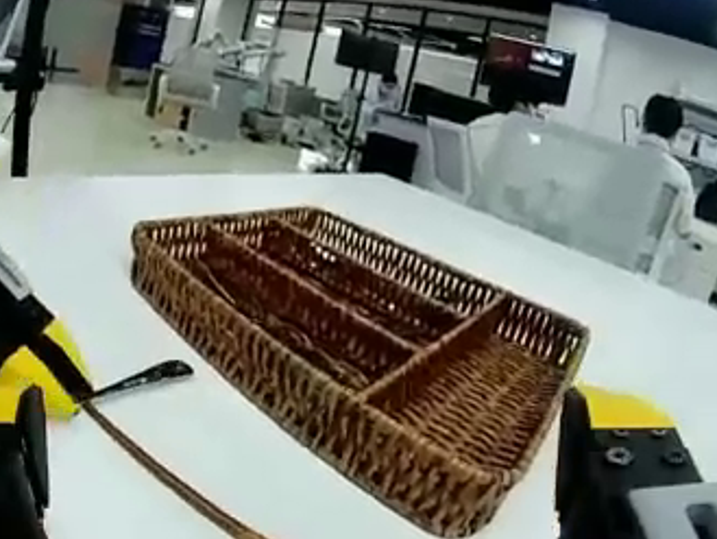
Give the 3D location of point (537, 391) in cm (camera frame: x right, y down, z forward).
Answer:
(15.2, 10.7, 36.2)

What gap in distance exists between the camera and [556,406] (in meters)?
0.272

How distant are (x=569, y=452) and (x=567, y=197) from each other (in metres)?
1.004

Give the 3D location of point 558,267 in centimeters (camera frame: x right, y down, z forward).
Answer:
(36.2, 0.8, 77.6)

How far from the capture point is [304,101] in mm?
4791

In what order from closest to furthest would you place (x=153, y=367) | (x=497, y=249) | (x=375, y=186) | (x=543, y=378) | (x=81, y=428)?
(x=81, y=428) < (x=153, y=367) < (x=543, y=378) < (x=497, y=249) < (x=375, y=186)

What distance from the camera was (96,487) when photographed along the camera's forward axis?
186 mm

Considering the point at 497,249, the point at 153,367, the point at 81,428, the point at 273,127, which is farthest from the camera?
the point at 273,127

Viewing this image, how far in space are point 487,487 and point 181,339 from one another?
23.9 centimetres

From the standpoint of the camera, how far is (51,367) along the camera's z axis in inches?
8.43

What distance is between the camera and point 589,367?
0.438 metres

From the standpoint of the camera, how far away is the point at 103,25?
13.510 feet

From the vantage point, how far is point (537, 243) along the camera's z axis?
2.938ft

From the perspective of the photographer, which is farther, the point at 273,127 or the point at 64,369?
the point at 273,127

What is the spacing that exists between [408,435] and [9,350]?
0.209 m

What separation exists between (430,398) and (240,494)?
157 mm

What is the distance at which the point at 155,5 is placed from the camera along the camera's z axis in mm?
4222

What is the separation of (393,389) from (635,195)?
0.875 m

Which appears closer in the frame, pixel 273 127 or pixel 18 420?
pixel 18 420

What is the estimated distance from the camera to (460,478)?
206 millimetres

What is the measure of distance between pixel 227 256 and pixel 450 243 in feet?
1.415

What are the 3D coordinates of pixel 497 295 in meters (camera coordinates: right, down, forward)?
(0.136, 0.028, 0.435)

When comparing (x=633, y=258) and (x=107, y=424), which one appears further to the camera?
(x=633, y=258)
